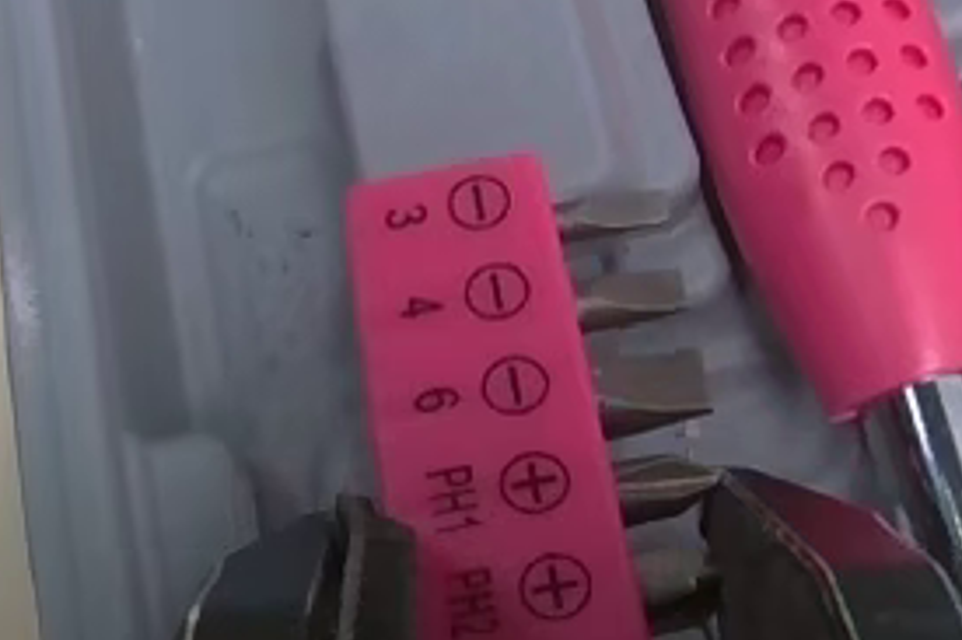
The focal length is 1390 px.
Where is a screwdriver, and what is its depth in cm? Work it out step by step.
Location: (806, 29)
Edges: (710, 172), (961, 96)
Apparent size = sqrt((961 - 710)**2 + (172 - 96)**2) = 262 px
Physical size ~ 2.1 cm
Distance = focal length * physical size / apparent size = 1390 * 2.1 / 262 = 11.1 cm
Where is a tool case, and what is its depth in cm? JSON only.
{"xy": [197, 64], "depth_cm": 13.6}
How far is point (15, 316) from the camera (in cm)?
11.9
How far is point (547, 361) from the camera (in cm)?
10.5
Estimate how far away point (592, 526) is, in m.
0.099
